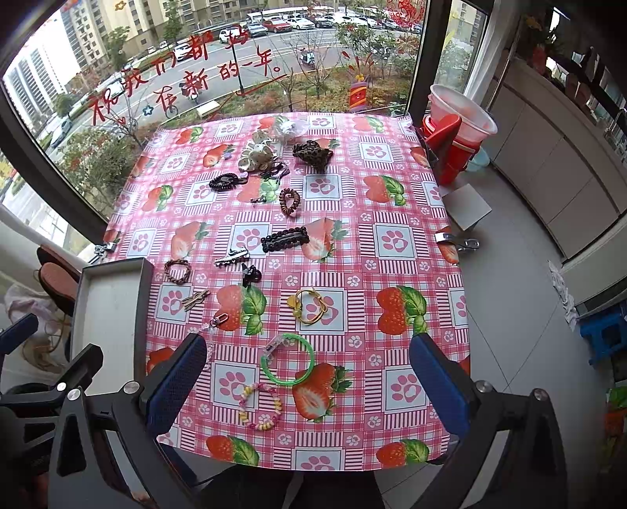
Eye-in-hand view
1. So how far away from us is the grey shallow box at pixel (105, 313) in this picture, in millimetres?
Maybe 358 millimetres.
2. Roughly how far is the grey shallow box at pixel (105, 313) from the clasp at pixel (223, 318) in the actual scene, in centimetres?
Roughly 28.0 centimetres in a straight line.
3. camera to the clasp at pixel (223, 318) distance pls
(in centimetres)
35.8 centimetres or so.
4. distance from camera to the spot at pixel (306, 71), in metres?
About 0.704 metres.
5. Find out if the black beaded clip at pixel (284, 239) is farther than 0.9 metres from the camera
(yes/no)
no
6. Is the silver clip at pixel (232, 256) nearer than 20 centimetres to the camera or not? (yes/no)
no
